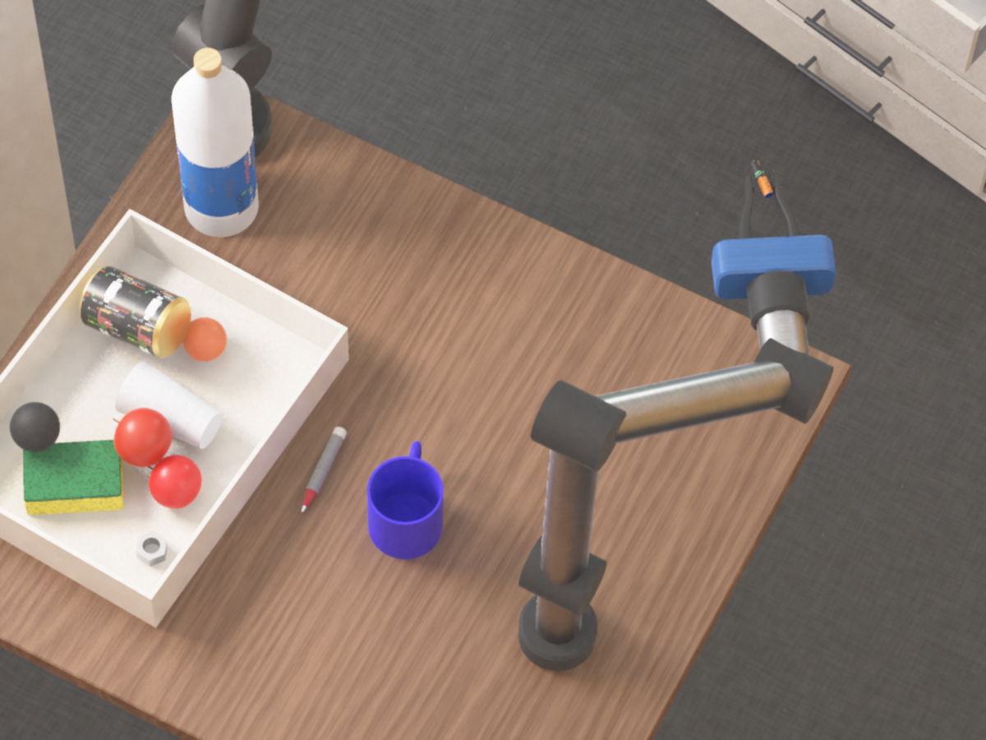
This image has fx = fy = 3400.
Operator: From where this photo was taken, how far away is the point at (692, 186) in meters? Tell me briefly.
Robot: 5.12m from the camera.
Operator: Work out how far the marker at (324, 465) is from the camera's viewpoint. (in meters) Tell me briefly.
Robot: 3.86m, roughly.
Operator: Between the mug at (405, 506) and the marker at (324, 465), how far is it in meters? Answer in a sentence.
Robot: I'd say 0.10m.
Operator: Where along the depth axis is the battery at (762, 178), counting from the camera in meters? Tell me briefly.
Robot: Maybe 3.66m.
